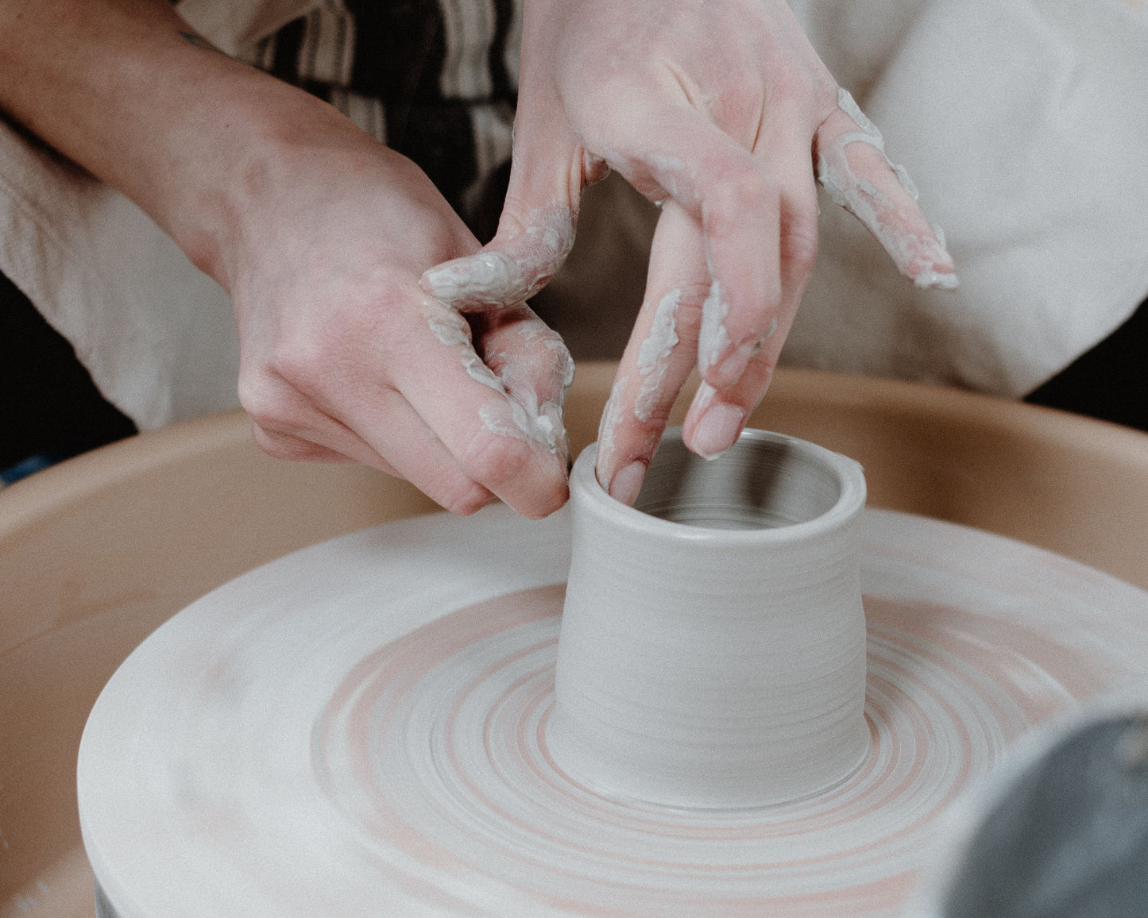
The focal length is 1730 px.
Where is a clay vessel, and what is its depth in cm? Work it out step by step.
Location: (715, 628)
Edges: (670, 804), (763, 432)
Size in the image = √((763 - 670)² + (804 - 432)²) = 383 px
Physical size ≈ 10.2 cm
Distance = focal length × physical size / size in the image = 1730 × 10.2 / 383 = 46.1 cm
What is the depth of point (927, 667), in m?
0.526
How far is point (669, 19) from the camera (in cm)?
50.9
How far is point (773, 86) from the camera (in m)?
0.506
